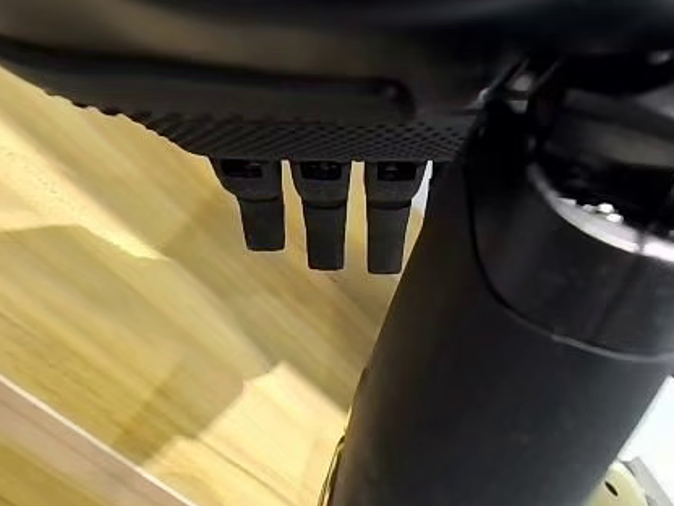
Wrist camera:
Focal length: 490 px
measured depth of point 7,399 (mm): 125
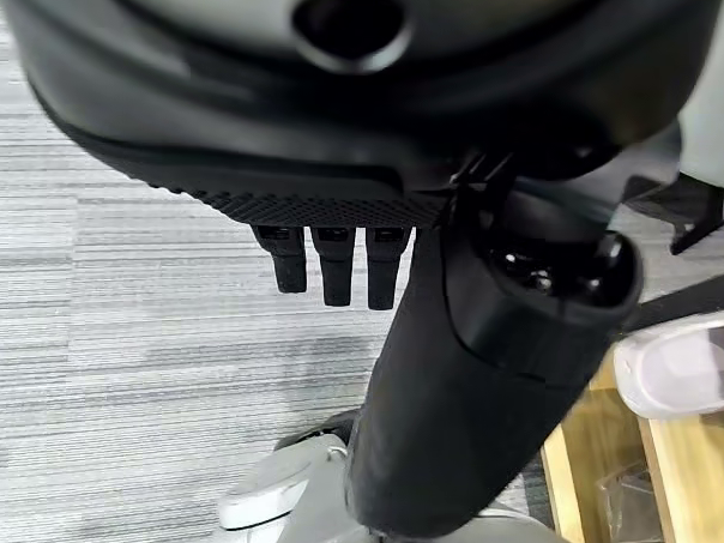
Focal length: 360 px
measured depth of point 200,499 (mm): 497
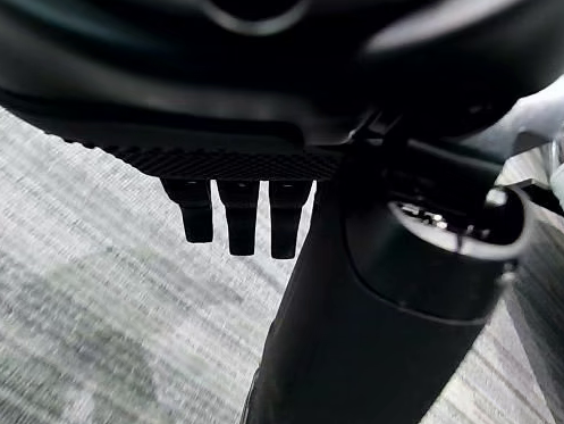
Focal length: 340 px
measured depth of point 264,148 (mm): 63
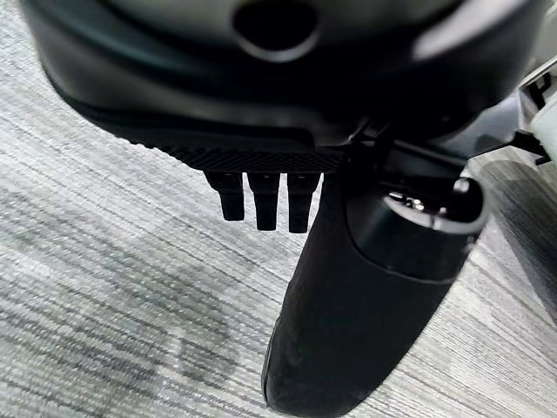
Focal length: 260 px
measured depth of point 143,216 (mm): 239
